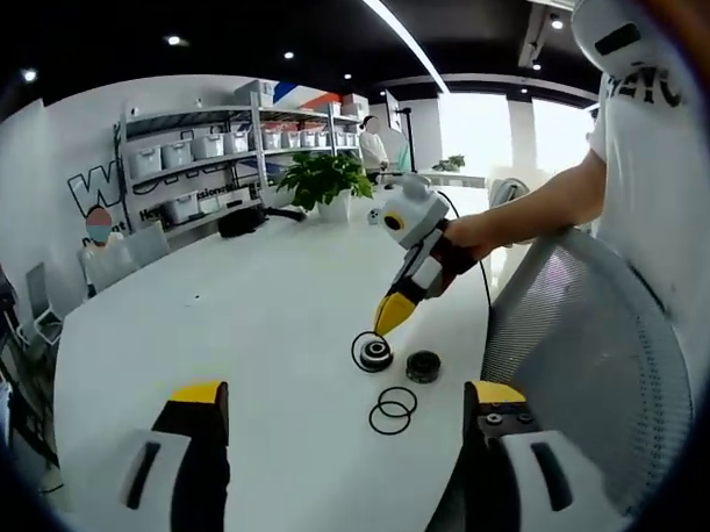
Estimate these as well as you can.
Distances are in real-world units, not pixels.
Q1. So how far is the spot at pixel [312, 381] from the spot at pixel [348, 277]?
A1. approximately 281 mm

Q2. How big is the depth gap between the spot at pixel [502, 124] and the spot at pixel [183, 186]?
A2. approximately 1909 mm

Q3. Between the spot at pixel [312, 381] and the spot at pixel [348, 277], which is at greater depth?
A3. the spot at pixel [348, 277]

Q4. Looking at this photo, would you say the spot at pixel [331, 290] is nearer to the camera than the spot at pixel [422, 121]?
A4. yes

